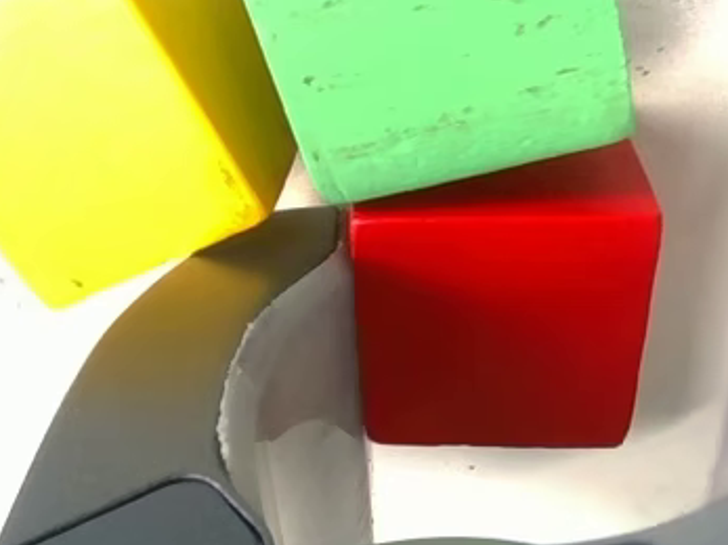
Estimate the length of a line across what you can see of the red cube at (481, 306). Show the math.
True size ≈ 3.9 cm
Edge pixels: (356, 319), (652, 290)
Size in pixels = √((652 - 356)² + (319 - 290)²) = 297 px
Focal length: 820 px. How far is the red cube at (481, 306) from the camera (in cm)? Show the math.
Distance from the camera = focal length · true size / size in pixels = 820 · 3.9 / 297 = 10.8 cm
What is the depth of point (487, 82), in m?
0.10
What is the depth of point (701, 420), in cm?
16.9
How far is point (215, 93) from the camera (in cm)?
10.6
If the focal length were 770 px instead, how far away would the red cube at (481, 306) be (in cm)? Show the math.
Distance from the camera = focal length · true size / size in pixels = 770 · 3.9 / 297 = 10.1 cm
